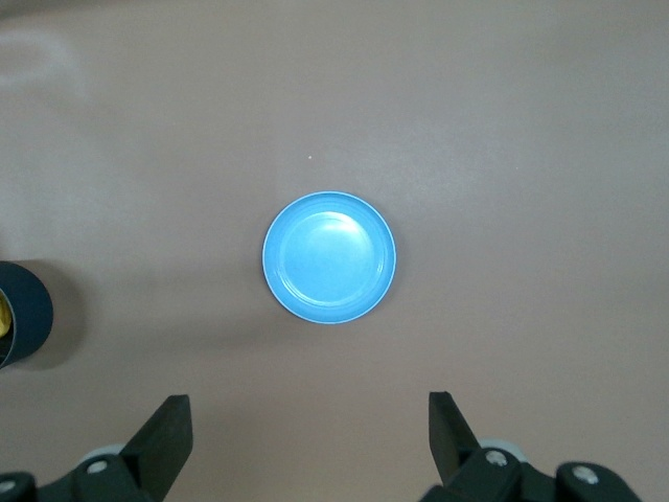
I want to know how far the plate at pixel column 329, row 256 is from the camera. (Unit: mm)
I'd say 606 mm.

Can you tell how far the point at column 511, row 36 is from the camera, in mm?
Around 588 mm.

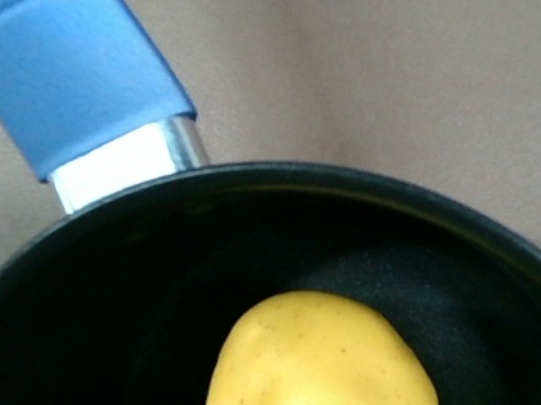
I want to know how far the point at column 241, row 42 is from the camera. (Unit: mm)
I'd say 204 mm.

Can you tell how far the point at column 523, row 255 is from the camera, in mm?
Around 95 mm.

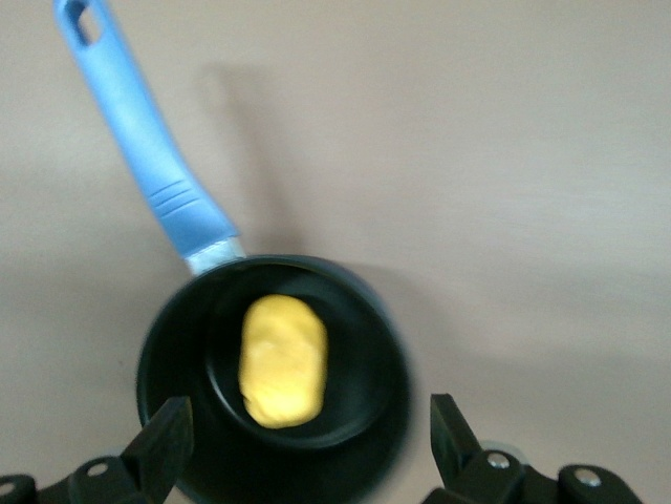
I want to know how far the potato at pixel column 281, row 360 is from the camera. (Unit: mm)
I'd say 274 mm.

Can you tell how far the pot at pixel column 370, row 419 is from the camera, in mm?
Around 301 mm.

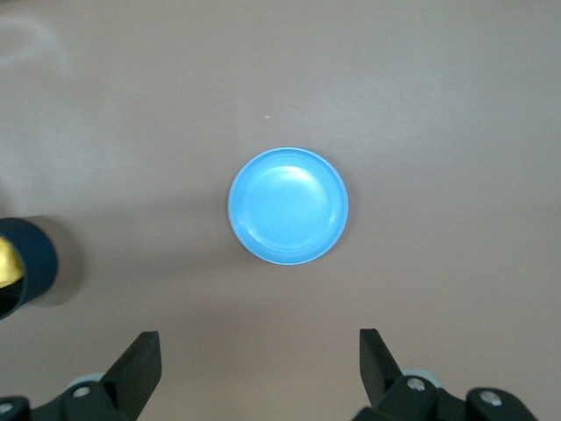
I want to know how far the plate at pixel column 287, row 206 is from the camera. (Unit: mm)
I'd say 571 mm.

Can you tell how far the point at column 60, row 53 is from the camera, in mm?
Around 564 mm.

